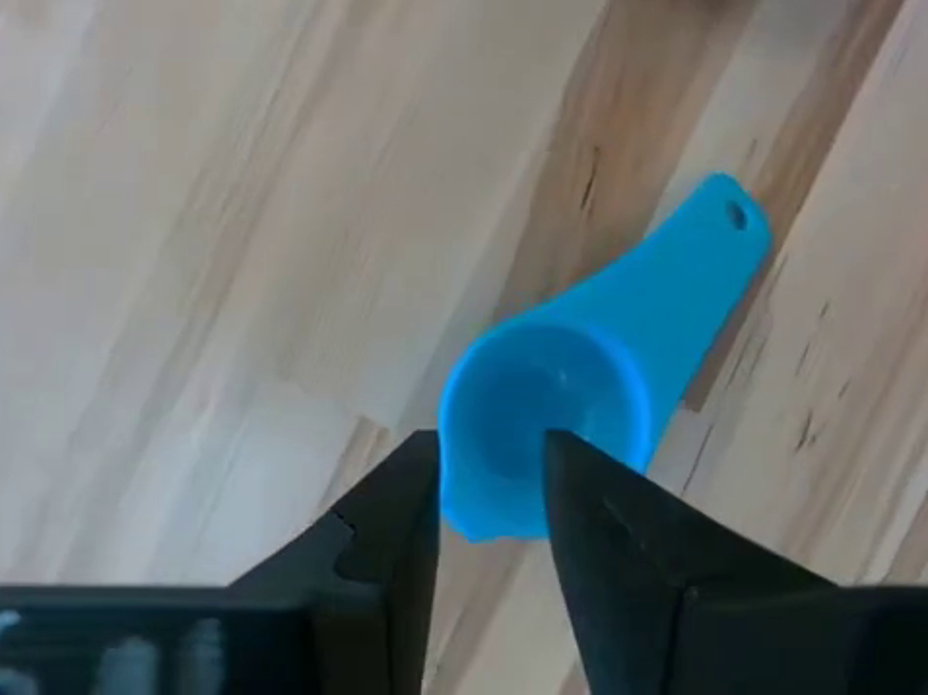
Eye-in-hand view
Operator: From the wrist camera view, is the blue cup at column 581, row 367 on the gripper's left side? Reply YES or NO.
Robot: NO
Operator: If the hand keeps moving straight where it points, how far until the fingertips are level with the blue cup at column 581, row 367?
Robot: 0.077 m
